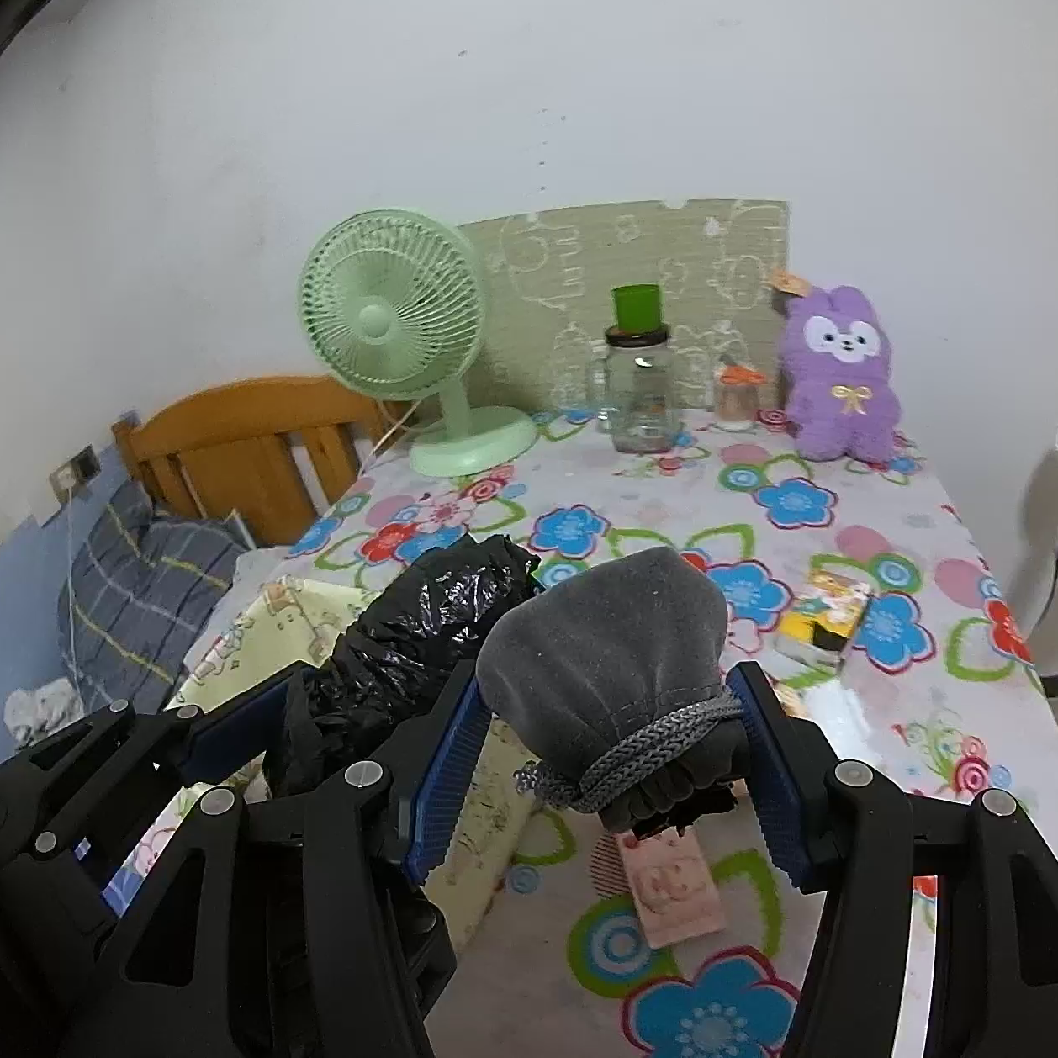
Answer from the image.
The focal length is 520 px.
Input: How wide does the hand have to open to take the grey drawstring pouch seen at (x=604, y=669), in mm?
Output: ~44 mm
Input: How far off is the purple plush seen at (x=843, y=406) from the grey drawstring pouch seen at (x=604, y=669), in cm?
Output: ~51.2 cm
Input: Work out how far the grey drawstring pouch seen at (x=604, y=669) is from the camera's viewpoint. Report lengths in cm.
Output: ~9.9 cm
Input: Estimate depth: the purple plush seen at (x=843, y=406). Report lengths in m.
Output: ~0.508 m
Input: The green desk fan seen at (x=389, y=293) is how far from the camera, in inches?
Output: ~16.9 in
